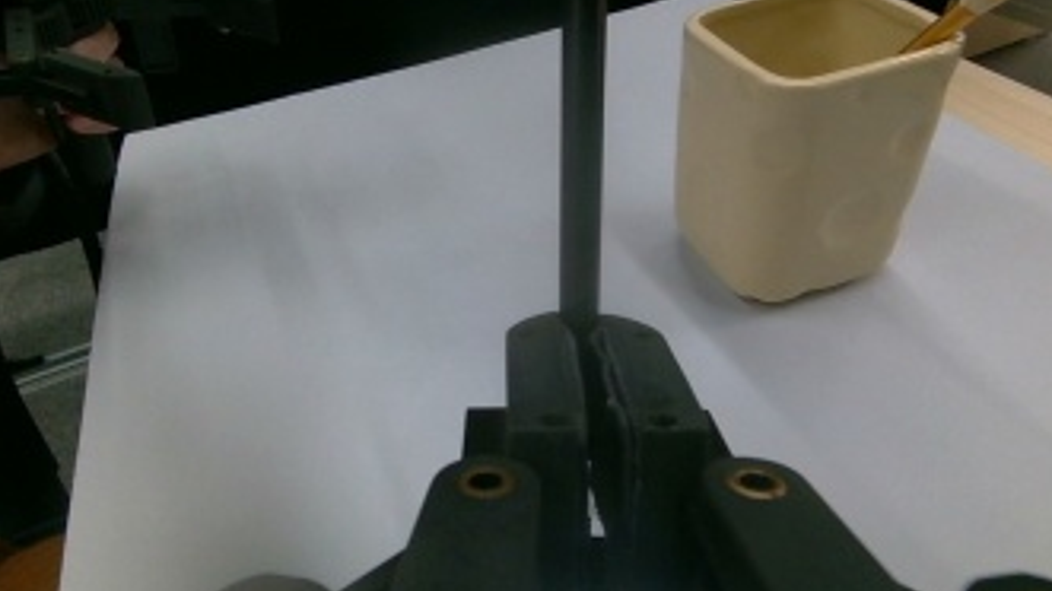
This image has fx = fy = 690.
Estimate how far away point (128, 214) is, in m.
0.441
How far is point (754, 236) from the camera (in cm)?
28.5
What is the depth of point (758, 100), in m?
0.247
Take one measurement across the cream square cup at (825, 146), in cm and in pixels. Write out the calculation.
Real span ≈ 9.9 cm
Edges: (681, 99), (917, 177)
Span in pixels = √((917 - 681)² + (177 - 99)²) = 249 px
